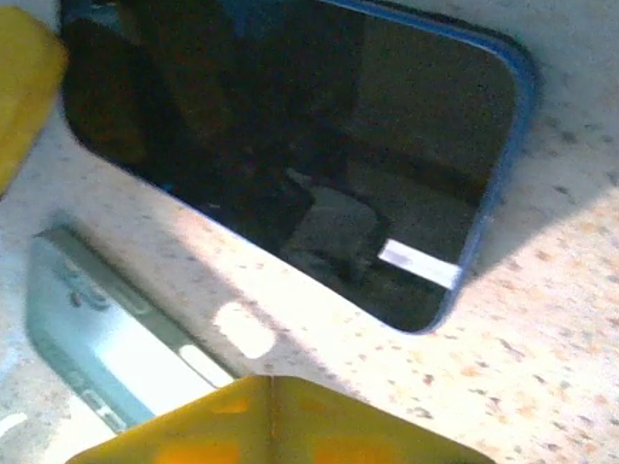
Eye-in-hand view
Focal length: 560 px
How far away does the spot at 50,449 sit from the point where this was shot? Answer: approx. 307 millimeters
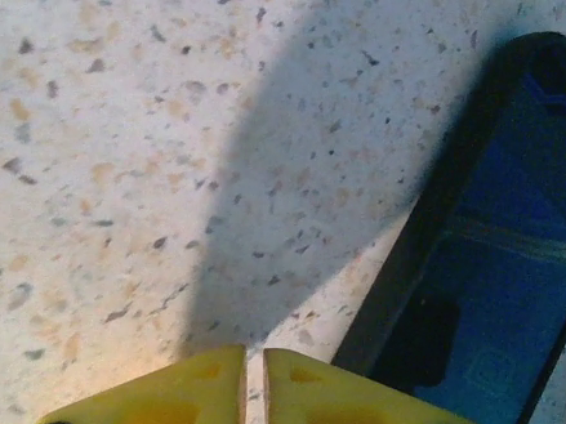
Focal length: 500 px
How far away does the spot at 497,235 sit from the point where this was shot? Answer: approx. 134 millimeters
